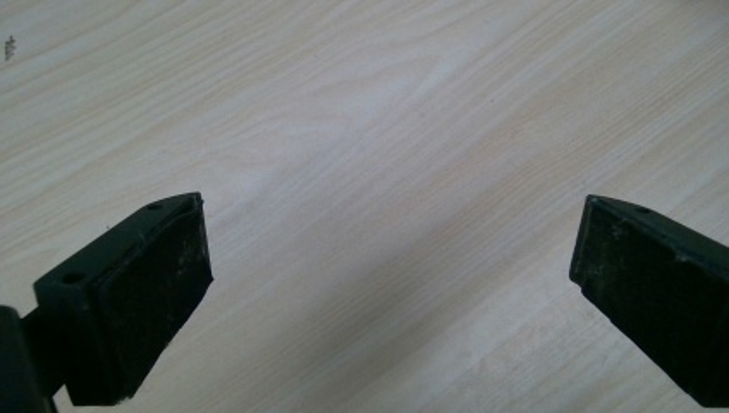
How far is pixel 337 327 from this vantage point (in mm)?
165

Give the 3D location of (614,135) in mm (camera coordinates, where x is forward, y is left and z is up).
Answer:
(188, -127, 36)

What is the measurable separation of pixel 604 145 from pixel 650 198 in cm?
3.3

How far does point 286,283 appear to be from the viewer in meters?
0.170

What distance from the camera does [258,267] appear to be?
172 millimetres

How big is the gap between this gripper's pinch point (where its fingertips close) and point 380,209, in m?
0.067

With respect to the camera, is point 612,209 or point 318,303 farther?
point 318,303

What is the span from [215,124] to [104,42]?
8.6 centimetres

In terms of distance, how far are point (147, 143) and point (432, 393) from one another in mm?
181

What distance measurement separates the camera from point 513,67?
7.84 inches

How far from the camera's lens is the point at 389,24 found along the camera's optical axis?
0.679 feet

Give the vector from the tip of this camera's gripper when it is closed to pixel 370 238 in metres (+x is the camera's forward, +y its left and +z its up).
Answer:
(0.064, 0.007, -0.013)

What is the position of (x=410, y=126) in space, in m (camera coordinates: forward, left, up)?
(0.190, -0.023, 0.041)

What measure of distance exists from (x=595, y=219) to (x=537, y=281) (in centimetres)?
9.0

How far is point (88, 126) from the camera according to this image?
19.2 cm

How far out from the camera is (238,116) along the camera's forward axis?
0.193 metres

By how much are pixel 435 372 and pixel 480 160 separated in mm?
101

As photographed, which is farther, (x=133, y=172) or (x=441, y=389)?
(x=133, y=172)

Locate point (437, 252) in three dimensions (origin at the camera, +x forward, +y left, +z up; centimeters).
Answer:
(17.3, -3.4, -2.1)

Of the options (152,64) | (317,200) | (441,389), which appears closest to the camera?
(441,389)

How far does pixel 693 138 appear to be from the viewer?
187 millimetres

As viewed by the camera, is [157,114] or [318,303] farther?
[157,114]

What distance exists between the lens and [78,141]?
7.48 inches

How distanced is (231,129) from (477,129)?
125mm

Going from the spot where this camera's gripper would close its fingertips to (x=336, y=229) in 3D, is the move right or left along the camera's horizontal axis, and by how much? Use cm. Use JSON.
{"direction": "left", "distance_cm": 2.3}

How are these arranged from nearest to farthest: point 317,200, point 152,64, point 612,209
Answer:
point 612,209, point 317,200, point 152,64

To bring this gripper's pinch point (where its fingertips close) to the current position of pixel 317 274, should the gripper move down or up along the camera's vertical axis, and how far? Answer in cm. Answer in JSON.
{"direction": "down", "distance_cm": 2.9}
